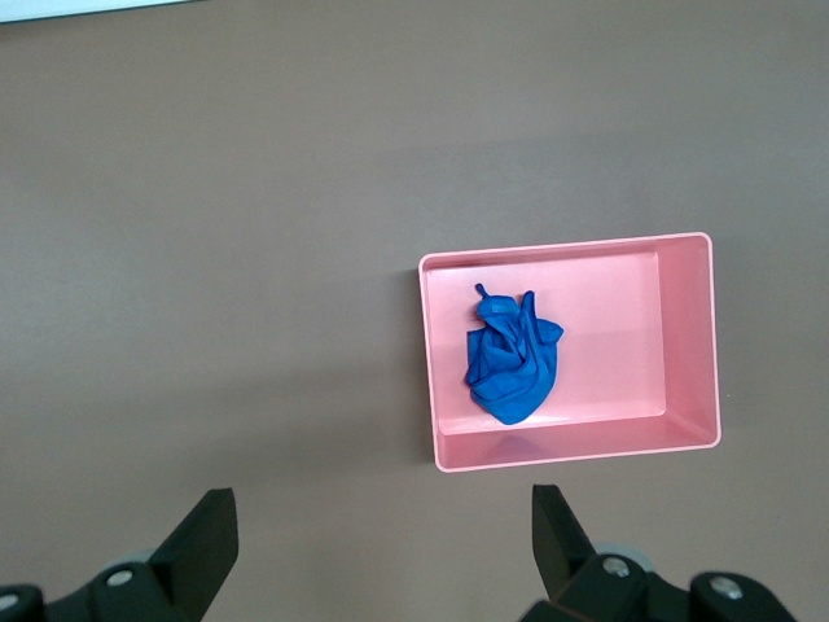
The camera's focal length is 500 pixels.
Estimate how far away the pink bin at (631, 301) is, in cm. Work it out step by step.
Actual size ≈ 33.4 cm
Opposite edges: (428, 363), (714, 341)
Size in pixels = √((714 − 428)² + (363 − 341)²) = 287 px
Distance from the camera = focal length × actual size ÷ size in pixels = 500 × 33.4 ÷ 287 = 58.2 cm
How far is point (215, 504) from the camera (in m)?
0.138
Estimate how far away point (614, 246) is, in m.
0.597
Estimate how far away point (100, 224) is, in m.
0.626
